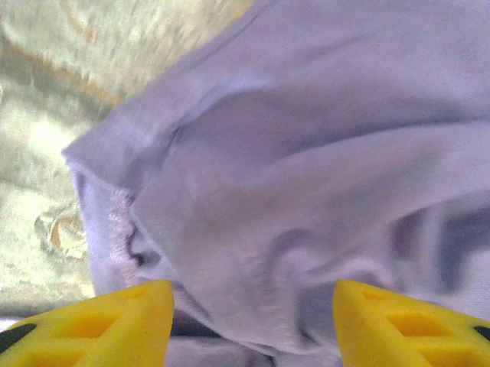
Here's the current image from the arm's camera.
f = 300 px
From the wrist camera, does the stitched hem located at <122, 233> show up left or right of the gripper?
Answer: Left.
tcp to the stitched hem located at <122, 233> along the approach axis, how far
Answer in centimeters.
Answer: About 2.0 cm.
